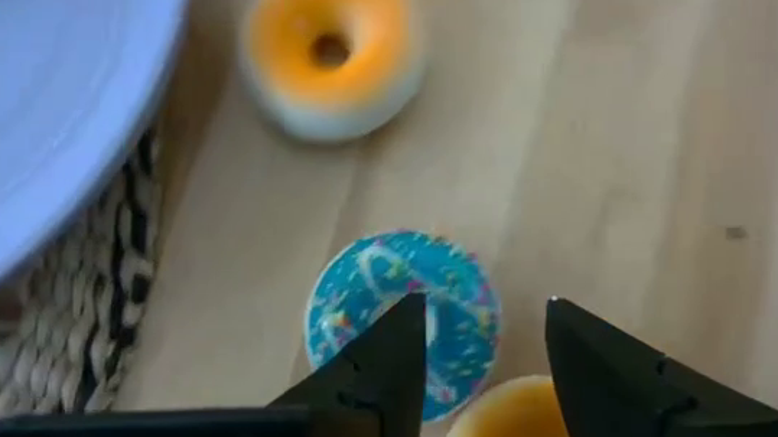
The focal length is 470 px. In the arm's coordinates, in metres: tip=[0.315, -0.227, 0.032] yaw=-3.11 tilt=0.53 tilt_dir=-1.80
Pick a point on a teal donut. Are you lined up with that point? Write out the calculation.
Teal donut: at (462, 315)
Spot straight below the gripper: (488, 318)
Offset right in the image ~ -0.006 m
Offset up in the image ~ 0.001 m
Image right, in the arm's axes = (cos(yaw), sin(yaw)) = (cos(-3.11), sin(-3.11)) = (-1.000, -0.032)
Image up, in the arm's axes = (-sin(yaw), cos(yaw)) = (0.032, -1.000)
Move = offset right * image right + offset up * image up = -0.006 * (-1.000, -0.032) + 0.001 * (0.032, -1.000) = (0.006, -0.001) m
Goal = tip + move = (0.315, -0.227) + (0.006, -0.001) = (0.321, -0.228) m
Length of the move = sqrt(0.006**2 + (-0.001)**2) = 0.006 m
Lined up (within 0.02 m)? 0.006 < 0.02, so yes
